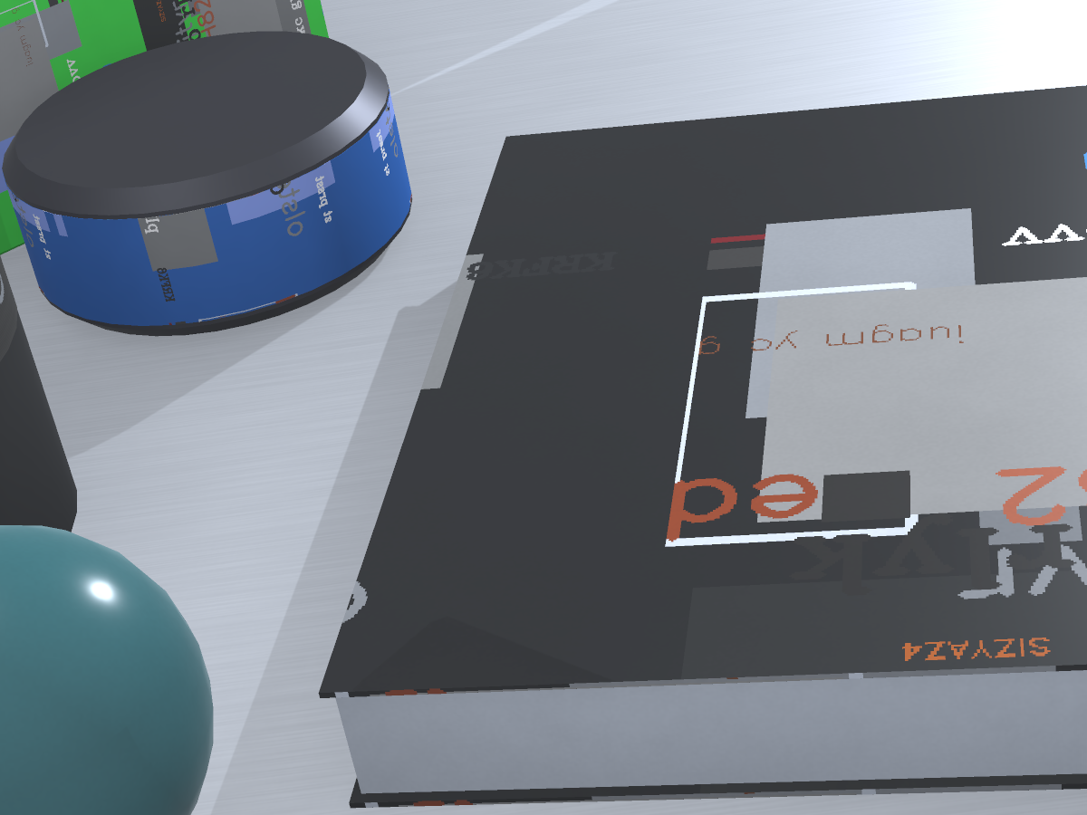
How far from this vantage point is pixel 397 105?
1.796 ft

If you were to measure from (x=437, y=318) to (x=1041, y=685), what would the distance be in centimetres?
18.4

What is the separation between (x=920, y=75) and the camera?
51.4cm

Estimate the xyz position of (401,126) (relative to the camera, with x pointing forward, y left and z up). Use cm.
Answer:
(53.7, 3.4, 6.8)

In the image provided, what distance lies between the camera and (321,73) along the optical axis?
1.577 feet

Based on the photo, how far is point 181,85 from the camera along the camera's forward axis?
48.8 centimetres

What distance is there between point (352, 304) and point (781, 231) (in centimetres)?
9.9

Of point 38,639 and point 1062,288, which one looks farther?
point 1062,288

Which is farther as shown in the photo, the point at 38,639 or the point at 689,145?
the point at 689,145

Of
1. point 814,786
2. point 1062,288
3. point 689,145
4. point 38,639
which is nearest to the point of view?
point 38,639

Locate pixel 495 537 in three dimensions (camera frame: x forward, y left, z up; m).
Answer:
(0.344, 0.007, -0.020)

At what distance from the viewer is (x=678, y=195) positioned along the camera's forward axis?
0.433m

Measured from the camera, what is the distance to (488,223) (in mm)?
436

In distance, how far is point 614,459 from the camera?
14.07 inches

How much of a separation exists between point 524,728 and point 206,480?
0.385 feet

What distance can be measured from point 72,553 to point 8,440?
8.5 cm

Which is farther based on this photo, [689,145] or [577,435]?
[689,145]

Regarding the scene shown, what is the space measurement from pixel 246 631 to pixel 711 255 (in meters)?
0.111

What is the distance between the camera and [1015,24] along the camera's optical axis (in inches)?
20.82

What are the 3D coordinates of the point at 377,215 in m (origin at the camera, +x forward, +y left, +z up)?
(0.470, 0.035, 0.041)

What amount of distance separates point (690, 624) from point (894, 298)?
0.094 m

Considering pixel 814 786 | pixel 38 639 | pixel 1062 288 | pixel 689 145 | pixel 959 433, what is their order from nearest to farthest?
pixel 38 639 → pixel 814 786 → pixel 959 433 → pixel 1062 288 → pixel 689 145

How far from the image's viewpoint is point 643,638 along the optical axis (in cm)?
31.7
